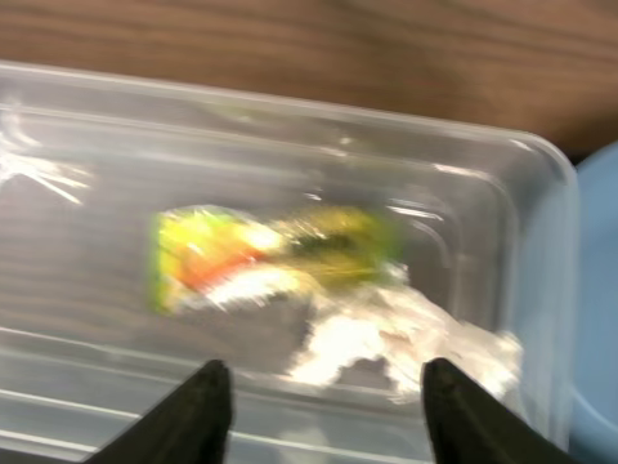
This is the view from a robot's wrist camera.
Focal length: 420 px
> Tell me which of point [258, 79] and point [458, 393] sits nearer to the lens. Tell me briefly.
From the camera's viewpoint, the closer of point [258, 79] and point [458, 393] is point [458, 393].
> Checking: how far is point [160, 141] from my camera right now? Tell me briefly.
The camera sees point [160, 141] at a depth of 26.3 centimeters.
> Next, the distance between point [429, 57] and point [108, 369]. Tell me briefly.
The direct distance between point [429, 57] and point [108, 369] works out to 27.0 centimeters.
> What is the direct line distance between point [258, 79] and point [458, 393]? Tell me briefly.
Going straight from point [258, 79] to point [458, 393] covers 24.0 centimeters.
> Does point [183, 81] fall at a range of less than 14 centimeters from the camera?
no
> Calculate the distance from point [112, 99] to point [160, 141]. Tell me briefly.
The 3D distance between point [112, 99] and point [160, 141] comes to 4.2 centimeters.
